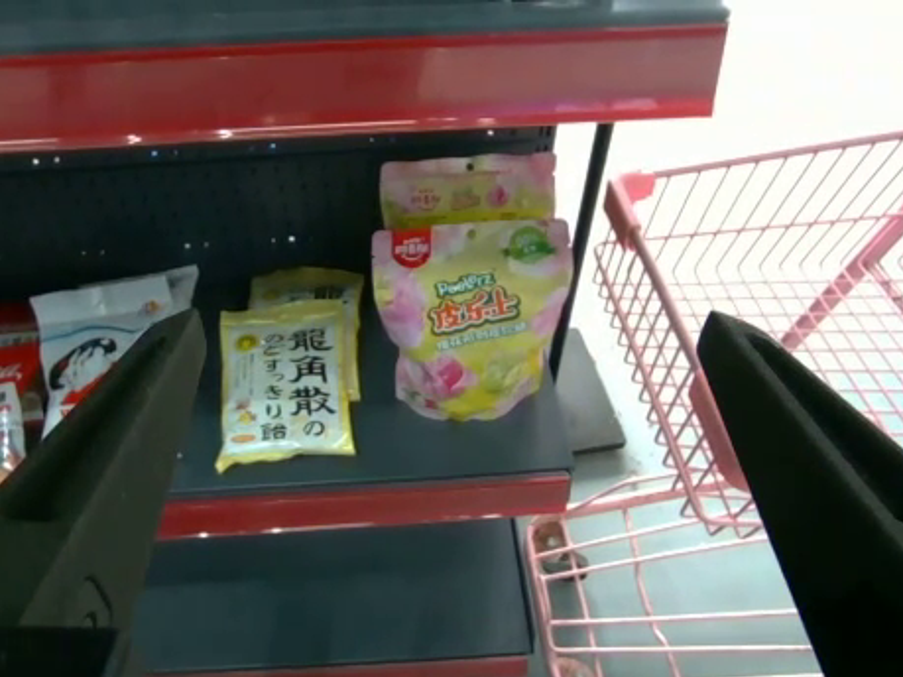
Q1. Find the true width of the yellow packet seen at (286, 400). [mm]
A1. 117 millimetres

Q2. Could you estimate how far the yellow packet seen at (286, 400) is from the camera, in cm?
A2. 63.2 centimetres

